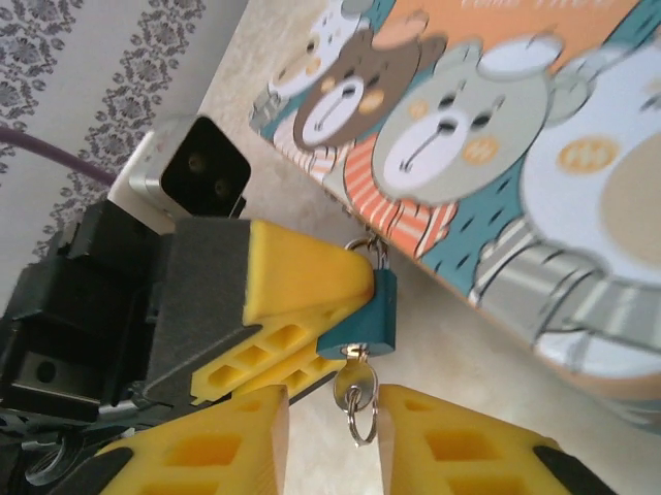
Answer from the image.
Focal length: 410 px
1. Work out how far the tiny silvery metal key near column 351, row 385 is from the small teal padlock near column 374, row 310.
22 mm
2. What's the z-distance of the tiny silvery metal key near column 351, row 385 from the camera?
115 mm
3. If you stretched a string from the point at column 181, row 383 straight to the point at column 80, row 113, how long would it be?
589 mm
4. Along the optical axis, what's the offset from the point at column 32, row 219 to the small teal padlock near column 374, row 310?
-444 mm
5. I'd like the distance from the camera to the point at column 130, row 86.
585 mm
